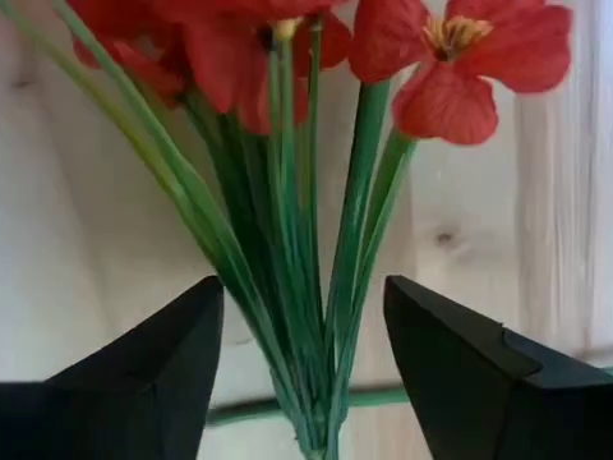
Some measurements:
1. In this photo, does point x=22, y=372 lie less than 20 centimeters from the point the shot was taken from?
Yes
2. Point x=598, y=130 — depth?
It's roughly 0.125 meters from the lens.
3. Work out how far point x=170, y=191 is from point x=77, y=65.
Best guess: 0.038 meters.
